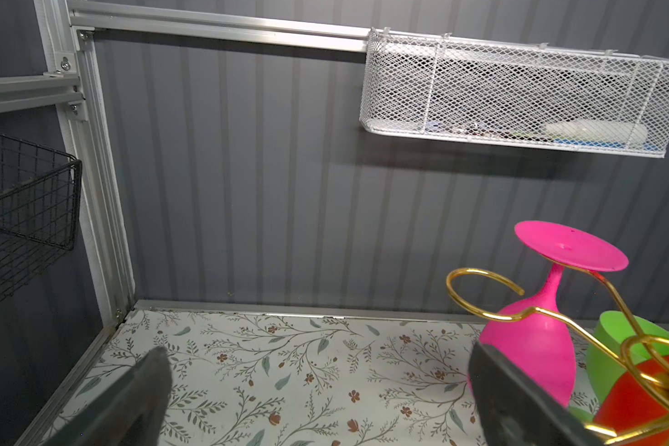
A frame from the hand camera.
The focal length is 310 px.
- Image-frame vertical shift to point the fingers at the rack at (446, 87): up
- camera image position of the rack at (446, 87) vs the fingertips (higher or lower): higher
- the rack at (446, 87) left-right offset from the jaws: 15.5 cm to the right
